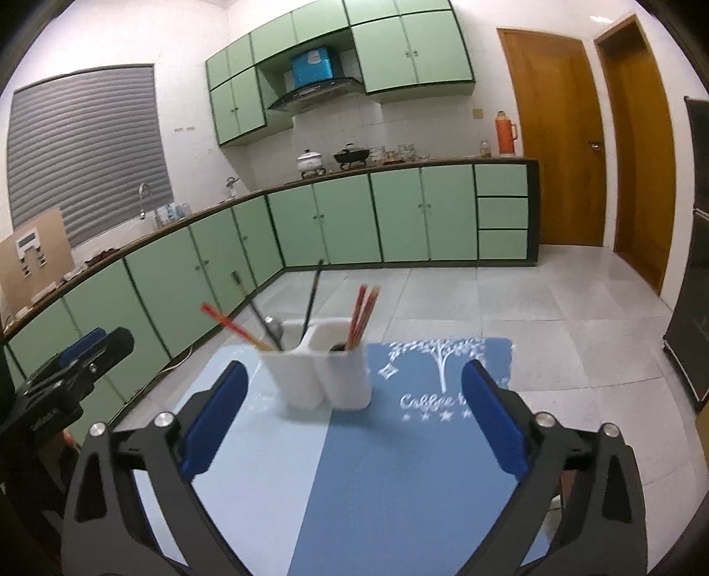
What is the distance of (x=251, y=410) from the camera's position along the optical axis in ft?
1.313

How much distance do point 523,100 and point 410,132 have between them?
1.083 metres

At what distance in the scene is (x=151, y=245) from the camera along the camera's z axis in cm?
121.0

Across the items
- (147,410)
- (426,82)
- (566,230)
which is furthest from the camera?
(566,230)

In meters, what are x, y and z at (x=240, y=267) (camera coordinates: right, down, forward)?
(-0.863, -0.163, 1.908)

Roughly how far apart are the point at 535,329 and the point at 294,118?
104.16 inches

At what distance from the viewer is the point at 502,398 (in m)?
0.083

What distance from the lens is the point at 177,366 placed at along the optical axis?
1372 millimetres

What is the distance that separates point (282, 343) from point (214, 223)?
160.6 centimetres

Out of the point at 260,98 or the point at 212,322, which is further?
the point at 260,98

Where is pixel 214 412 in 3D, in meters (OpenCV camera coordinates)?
(-0.051, 0.044, 0.082)

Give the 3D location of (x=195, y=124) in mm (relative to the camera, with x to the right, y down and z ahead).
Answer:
(-1492, -1539, 1860)

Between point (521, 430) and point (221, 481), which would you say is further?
point (221, 481)

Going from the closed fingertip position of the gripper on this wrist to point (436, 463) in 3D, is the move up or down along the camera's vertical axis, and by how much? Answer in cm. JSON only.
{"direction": "down", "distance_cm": 17.6}

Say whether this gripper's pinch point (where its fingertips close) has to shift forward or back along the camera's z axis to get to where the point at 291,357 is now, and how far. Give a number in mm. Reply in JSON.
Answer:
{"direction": "forward", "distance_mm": 211}

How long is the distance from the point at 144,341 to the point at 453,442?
1.591 metres

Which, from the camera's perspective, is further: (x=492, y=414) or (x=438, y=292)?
(x=438, y=292)

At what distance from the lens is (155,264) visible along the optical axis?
124.6 centimetres

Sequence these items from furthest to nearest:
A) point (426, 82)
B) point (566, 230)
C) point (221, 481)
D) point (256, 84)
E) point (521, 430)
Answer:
1. point (566, 230)
2. point (256, 84)
3. point (426, 82)
4. point (221, 481)
5. point (521, 430)

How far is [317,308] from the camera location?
5.758 feet

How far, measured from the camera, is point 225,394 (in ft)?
0.301

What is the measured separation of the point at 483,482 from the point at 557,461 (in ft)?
0.888

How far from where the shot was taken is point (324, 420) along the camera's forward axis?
369 millimetres

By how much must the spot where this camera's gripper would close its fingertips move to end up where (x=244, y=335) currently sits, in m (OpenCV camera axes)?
(-0.152, 0.025, 0.215)

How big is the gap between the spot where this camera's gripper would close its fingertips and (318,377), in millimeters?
264

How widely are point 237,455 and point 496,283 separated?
170.8cm

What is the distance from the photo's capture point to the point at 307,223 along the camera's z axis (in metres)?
2.169
